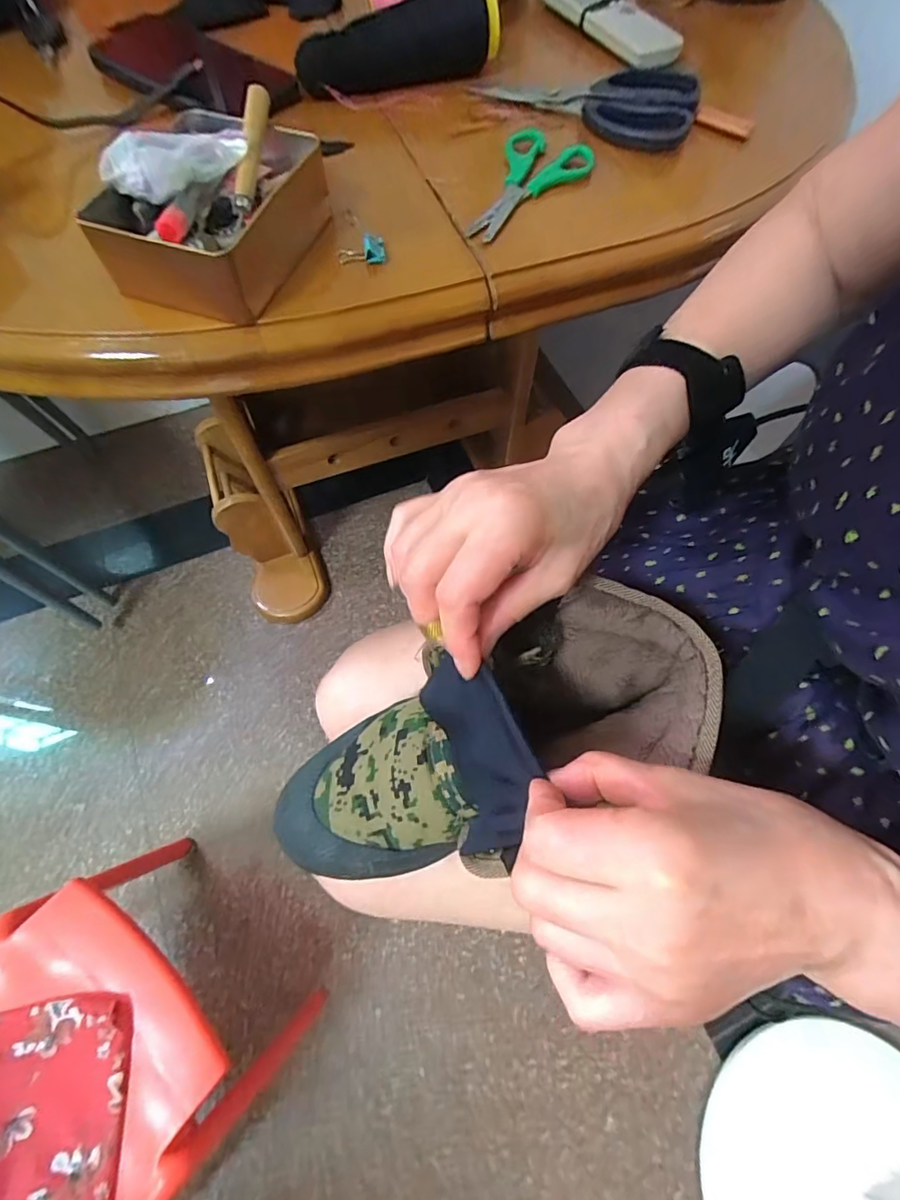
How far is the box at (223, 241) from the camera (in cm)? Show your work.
Edge pixels: (76, 217), (331, 217)
True span parallel to the image plane ≈ 14.9 cm
Apparent span = 331 − 76 = 255 px
Focal length ≈ 500 px
Distance = focal length × true span ÷ apparent span = 500 × 14.9 ÷ 255 = 29.2 cm
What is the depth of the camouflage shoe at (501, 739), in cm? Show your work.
Edge pixels: (287, 855), (710, 637)
True span parallel to the image plane ≈ 26.9 cm
Apparent span = √((710 − 287)² + (855 − 637)²) = 476 px
Distance = focal length × true span ÷ apparent span = 500 × 26.9 ÷ 476 = 28.3 cm
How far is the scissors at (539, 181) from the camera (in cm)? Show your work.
Edge pixels: (465, 235), (592, 149)
True span parallel to the image plane ≈ 10.4 cm
Apparent span = √((592 − 465)² + (235 − 149)²) = 153 px
Distance = focal length × true span ÷ apparent span = 500 × 10.4 ÷ 153 = 34.0 cm
